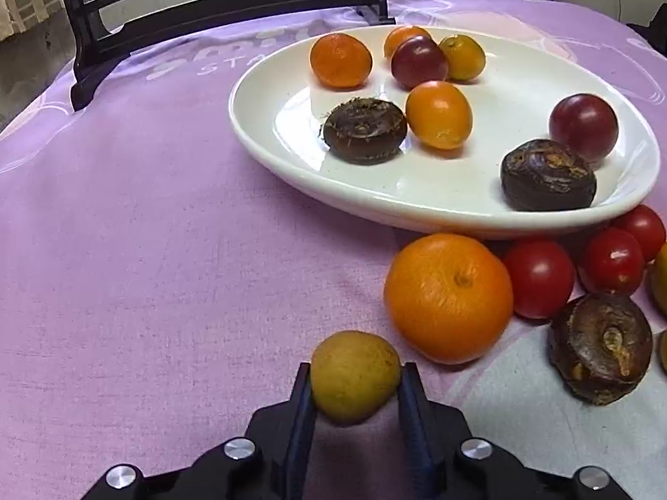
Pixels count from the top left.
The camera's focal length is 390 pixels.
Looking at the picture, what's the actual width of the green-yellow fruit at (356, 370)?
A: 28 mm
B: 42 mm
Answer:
A
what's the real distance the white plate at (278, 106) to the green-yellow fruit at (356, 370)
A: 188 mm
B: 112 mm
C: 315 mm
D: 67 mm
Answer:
A
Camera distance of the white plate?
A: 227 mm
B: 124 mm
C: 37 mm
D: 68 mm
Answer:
A
